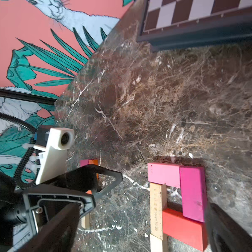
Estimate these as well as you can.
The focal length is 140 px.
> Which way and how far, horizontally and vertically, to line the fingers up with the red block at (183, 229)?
right: 5.6 cm and down: 10.7 cm
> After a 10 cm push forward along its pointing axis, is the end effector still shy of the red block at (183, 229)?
nope
